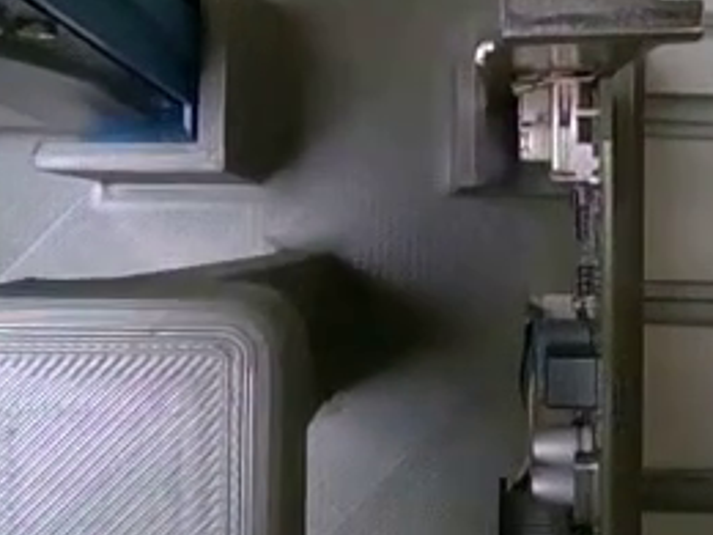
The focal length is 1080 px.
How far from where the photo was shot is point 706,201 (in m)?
0.22

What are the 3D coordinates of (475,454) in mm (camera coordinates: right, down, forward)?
(24, 37, 219)

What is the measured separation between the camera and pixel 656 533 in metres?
0.22

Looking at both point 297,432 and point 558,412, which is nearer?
point 297,432

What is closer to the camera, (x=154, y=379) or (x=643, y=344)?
(x=154, y=379)

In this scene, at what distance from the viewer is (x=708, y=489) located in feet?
0.72

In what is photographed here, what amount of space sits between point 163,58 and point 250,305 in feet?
0.31

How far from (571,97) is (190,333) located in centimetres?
7.5

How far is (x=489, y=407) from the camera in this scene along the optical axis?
218 millimetres

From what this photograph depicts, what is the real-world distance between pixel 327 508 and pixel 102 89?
0.10m

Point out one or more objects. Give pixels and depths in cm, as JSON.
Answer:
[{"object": "gpu", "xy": [610, 358], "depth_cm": 14.1}, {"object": "grey holder", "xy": [388, 218], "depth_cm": 21.8}, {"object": "raised grey block", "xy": [113, 467], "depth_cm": 8.1}]

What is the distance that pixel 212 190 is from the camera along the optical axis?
22.1 cm

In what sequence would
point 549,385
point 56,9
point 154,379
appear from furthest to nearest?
1. point 549,385
2. point 56,9
3. point 154,379

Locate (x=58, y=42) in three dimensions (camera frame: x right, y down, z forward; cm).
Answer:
(-3.7, -2.8, 13.6)

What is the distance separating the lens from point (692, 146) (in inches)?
8.61

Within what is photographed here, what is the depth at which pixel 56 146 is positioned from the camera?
0.612ft

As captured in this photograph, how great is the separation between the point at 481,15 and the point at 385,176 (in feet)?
0.13

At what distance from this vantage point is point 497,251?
0.713 feet
